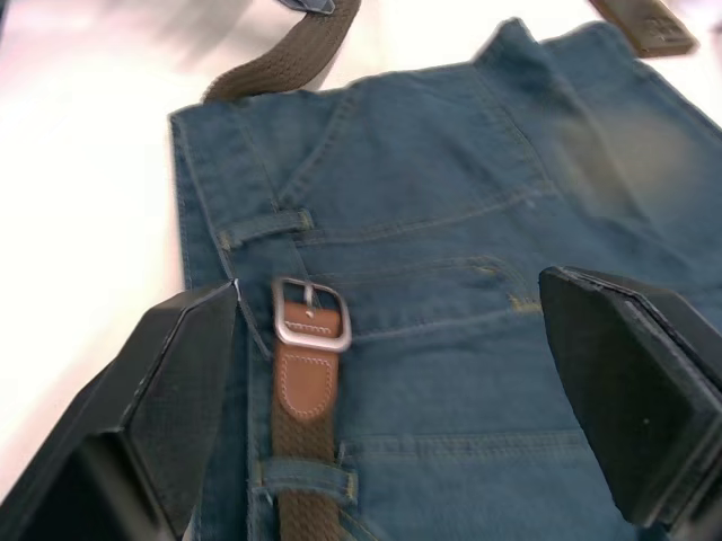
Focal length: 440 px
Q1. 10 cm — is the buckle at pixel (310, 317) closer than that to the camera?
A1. No.

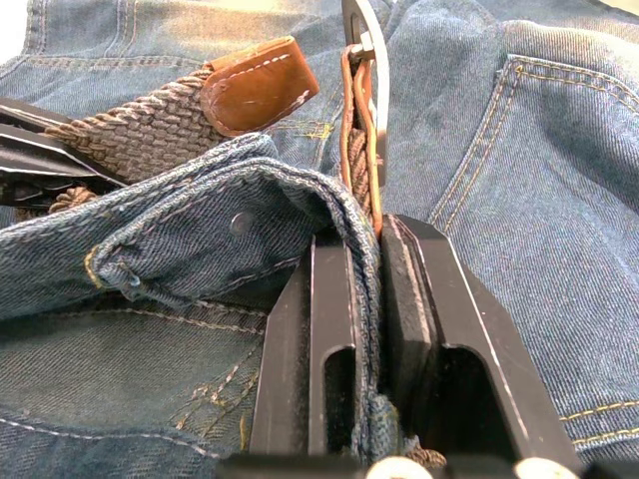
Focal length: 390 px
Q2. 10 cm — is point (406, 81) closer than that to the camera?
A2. No.

